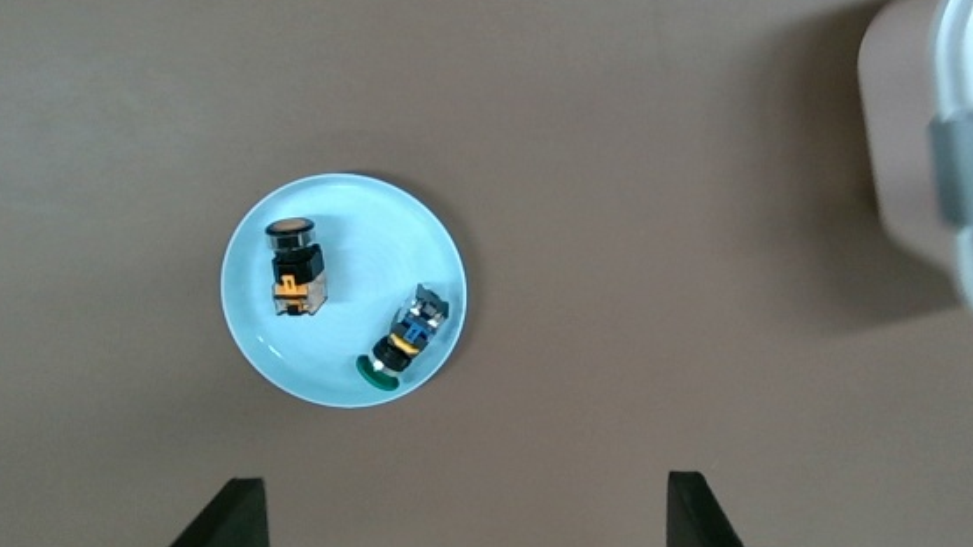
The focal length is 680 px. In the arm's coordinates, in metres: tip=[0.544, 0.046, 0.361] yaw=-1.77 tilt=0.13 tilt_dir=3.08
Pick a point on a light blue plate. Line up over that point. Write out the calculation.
Light blue plate: at (381, 239)
Going straight down, the gripper lands at: (491, 212)
Offset right in the picture ≈ -0.085 m
Offset up in the picture ≈ -0.017 m
Picture right, in the arm's axes = (cos(yaw), sin(yaw)) = (cos(-1.77), sin(-1.77)) = (-0.198, -0.980)
Picture up, in the arm's axes = (-sin(yaw), cos(yaw)) = (0.980, -0.198)
Move = offset right × picture right + offset up × picture up = -0.085 × (-0.198, -0.980) + (-0.017) × (0.980, -0.198) = (0.000, 0.087) m
Goal = tip + move = (0.544, 0.046) + (0.000, 0.087) = (0.544, 0.133) m
Length of the move = √(0.000² + 0.087²) = 0.087 m
Already lined up (within 0.02 m)? 0.087 ≥ 0.02, so no
